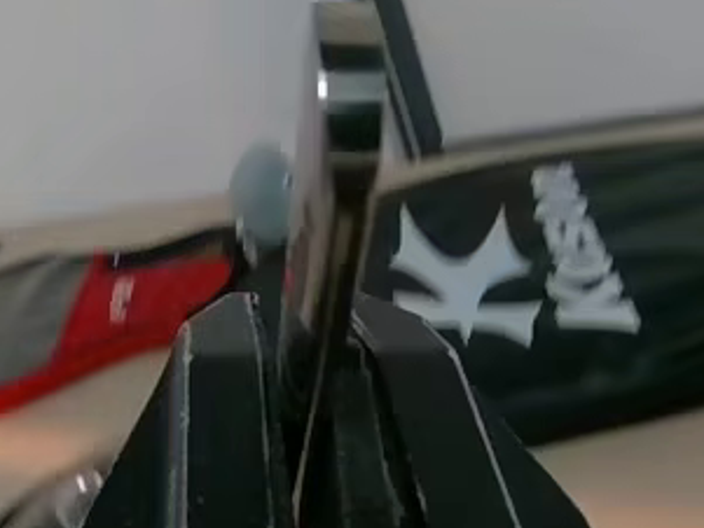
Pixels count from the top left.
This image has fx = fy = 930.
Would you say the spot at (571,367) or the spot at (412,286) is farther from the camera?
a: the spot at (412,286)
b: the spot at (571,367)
a: the spot at (412,286)
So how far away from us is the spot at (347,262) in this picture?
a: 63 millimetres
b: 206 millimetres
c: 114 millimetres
a: 63 millimetres
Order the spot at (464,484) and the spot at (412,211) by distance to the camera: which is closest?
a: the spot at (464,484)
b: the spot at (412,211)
a: the spot at (464,484)
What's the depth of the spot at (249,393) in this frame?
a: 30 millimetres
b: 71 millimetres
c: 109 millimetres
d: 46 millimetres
b: 71 millimetres
